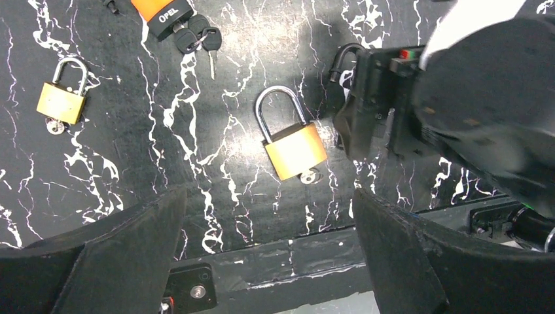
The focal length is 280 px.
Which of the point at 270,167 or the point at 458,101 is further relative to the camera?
the point at 270,167

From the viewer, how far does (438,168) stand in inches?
16.20

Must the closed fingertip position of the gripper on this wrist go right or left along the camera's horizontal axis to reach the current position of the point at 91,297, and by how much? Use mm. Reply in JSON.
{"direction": "left", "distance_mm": 45}

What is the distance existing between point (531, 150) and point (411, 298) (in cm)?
8.0

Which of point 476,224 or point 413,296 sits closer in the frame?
point 413,296

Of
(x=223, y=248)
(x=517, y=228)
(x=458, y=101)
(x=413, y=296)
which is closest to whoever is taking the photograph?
(x=413, y=296)

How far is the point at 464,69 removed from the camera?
12.1cm

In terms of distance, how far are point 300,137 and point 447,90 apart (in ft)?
0.720

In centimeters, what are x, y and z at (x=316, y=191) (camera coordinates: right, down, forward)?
(5.9, 4.3, 38.1)

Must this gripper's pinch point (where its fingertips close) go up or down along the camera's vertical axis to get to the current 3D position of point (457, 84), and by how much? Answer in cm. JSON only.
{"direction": "up", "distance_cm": 5.0}

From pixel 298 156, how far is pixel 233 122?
87mm

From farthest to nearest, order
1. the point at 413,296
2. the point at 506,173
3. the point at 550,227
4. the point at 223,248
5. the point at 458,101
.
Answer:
the point at 550,227 → the point at 223,248 → the point at 506,173 → the point at 458,101 → the point at 413,296

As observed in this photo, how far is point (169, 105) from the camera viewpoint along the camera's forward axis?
0.316 metres

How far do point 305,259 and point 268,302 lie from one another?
3.36 inches

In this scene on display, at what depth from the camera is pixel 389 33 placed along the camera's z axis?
1.126 feet

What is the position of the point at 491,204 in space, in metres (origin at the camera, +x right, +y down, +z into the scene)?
(0.353, 0.072, 0.451)

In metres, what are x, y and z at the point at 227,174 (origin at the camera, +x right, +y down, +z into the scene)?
(-0.056, 0.019, 0.351)

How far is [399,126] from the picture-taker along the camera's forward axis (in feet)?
0.765

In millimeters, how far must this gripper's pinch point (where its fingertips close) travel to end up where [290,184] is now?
224

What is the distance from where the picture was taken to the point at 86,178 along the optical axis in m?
0.319

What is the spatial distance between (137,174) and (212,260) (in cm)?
15.0

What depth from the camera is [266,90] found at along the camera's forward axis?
0.329 m

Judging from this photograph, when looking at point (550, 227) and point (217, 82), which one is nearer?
point (217, 82)

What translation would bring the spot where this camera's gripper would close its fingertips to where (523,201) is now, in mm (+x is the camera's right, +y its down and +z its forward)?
(143, 6, 7)

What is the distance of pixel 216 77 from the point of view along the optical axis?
1.042 ft

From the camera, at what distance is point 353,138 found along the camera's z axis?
0.840 feet
